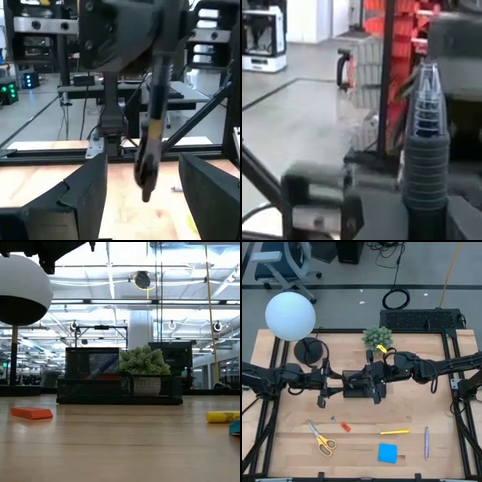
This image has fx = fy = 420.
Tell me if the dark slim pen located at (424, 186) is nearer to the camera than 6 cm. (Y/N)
N

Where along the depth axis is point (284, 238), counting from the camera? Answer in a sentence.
Point (284, 238) appears at a camera distance of 23.0 cm.

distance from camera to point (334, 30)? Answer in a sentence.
In this image, the depth of point (334, 30) is roughly 557.9 cm.

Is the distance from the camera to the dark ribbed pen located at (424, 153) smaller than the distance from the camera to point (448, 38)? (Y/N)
Y

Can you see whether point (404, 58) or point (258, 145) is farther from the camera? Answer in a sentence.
Out of point (404, 58) and point (258, 145), the one further from the camera is point (258, 145).

